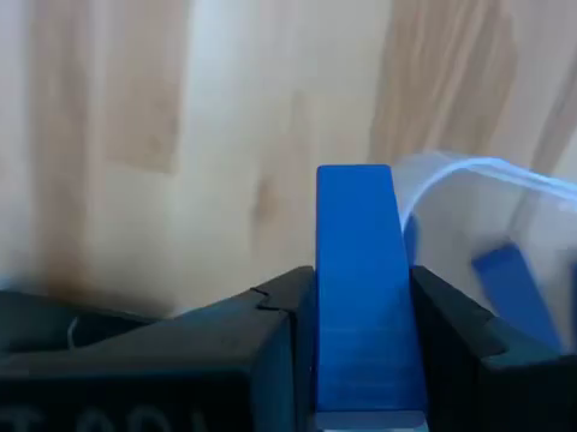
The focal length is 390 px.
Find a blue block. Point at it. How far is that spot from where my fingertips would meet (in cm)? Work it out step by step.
Where the fingertips would meet: at (357, 288), depth ≈ 11.0 cm
Blue block: at (369, 358), depth ≈ 8.1 cm
Ahead = object depth - fingertip depth = 8.1 - 11.0 = -2.9 cm
Right of the fingertips ≈ 0.0 cm
Down from the fingertips ≈ 1.0 cm
Distance = sqrt(ahead^2 + right^2 + down^2) = sqrt((-2.9)^2 + 0.0^2 + 1.0^2) = 3.1 cm
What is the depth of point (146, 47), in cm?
18.0
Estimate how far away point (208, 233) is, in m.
0.21
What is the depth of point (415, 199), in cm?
20.0
